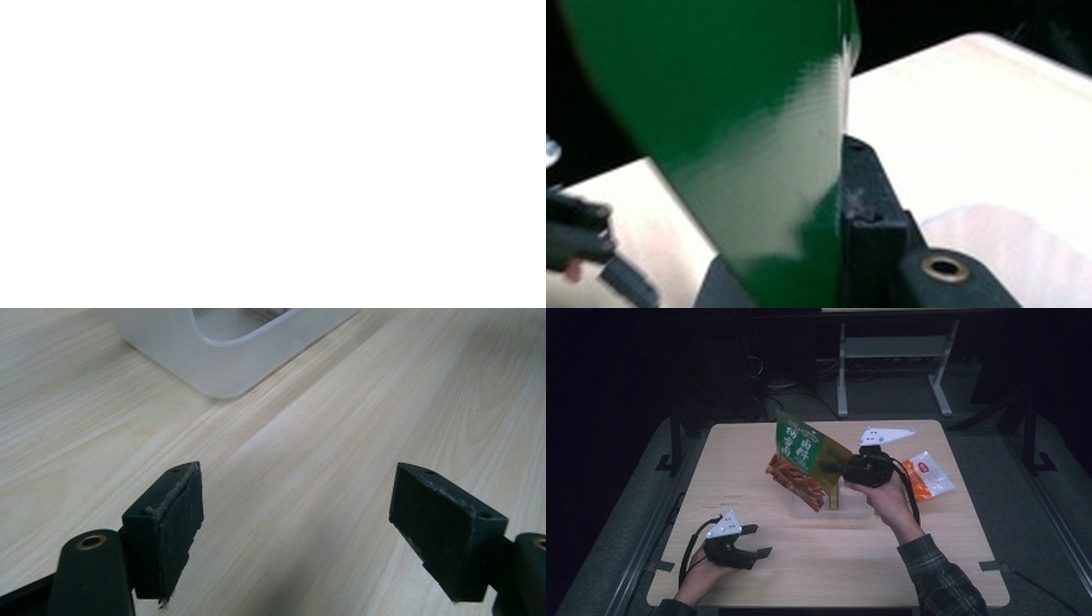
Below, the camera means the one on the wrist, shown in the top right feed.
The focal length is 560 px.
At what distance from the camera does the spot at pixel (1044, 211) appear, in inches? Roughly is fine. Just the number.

16

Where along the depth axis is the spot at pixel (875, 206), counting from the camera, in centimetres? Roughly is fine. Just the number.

8

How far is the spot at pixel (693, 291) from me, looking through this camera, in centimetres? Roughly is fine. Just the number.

39

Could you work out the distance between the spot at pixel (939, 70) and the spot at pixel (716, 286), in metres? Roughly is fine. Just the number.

0.55

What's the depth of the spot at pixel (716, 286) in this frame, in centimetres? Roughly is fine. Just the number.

7

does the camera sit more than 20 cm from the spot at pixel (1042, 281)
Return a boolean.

True

